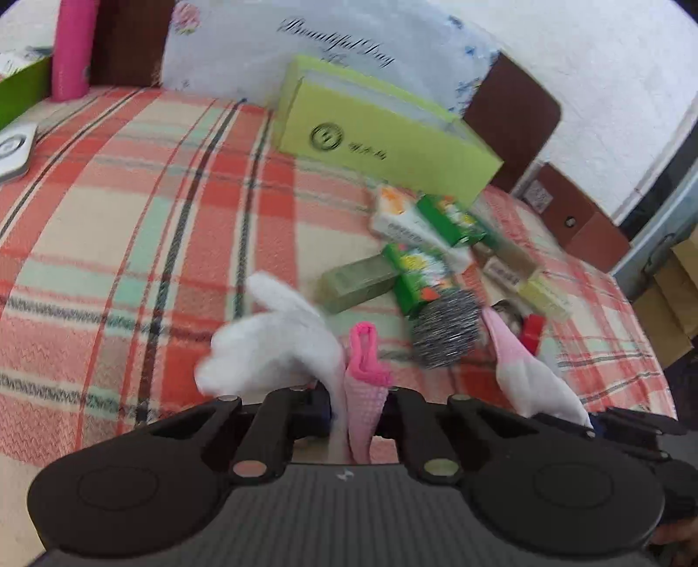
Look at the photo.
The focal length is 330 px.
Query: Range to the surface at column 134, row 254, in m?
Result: 0.185 meters.
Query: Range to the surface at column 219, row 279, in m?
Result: 0.204 meters.
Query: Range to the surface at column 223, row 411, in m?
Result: 0.083 meters.
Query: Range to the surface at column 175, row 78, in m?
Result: 0.349 meters.
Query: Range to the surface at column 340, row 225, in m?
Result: 0.290 meters.
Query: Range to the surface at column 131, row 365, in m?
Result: 0.144 meters.
